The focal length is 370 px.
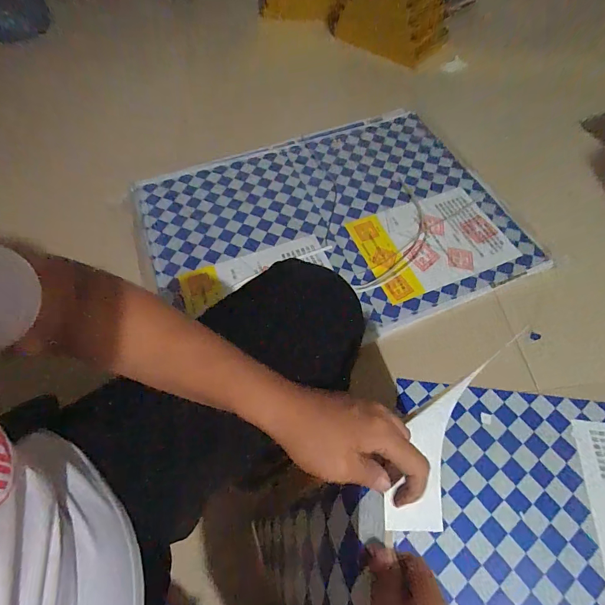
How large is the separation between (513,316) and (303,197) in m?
0.619

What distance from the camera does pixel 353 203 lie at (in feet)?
3.345

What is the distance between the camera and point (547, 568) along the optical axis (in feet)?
2.047

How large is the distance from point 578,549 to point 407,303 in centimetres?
53.7

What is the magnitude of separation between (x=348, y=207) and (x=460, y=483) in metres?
0.713

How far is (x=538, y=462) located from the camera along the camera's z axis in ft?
2.311

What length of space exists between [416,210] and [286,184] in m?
0.373

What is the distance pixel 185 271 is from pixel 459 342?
2.238 ft

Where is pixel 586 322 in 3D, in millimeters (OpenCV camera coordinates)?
(643, 45, 829)

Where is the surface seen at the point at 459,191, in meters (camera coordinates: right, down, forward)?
(0.444, -0.314, 1.037)

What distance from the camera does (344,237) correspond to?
3.182ft

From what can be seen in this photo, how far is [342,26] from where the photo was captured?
44.47 inches

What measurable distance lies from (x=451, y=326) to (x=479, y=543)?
42.1cm

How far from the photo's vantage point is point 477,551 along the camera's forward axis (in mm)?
634

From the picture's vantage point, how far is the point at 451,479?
0.690 metres

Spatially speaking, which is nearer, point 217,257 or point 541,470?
point 541,470

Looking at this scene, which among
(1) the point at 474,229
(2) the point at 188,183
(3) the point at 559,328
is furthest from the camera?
(2) the point at 188,183

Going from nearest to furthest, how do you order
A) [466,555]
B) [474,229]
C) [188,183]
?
[466,555], [474,229], [188,183]

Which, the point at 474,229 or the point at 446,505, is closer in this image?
the point at 446,505

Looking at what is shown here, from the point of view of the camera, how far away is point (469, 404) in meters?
0.756

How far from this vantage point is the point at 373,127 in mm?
1188

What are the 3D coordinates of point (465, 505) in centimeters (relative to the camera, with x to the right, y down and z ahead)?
(29.9, 37.2, 67.0)

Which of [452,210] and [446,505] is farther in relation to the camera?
[452,210]
